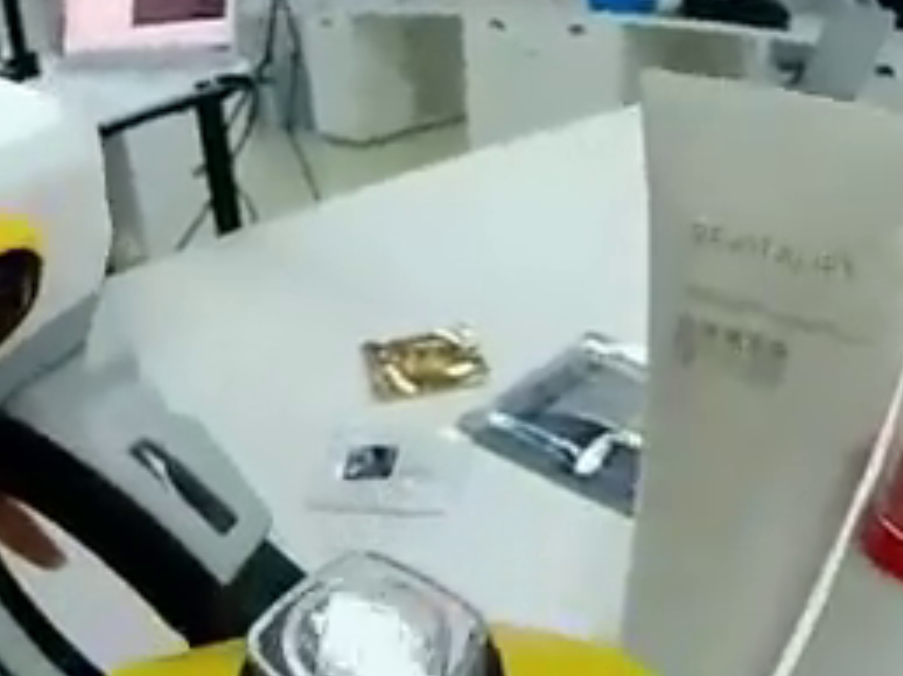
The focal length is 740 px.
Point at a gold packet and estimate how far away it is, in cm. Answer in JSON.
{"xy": [435, 362], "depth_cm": 41.1}
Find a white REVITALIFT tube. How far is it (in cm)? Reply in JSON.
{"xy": [792, 204], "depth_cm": 10.9}
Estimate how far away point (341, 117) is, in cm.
376.9
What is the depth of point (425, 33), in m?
3.703
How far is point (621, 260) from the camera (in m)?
0.513
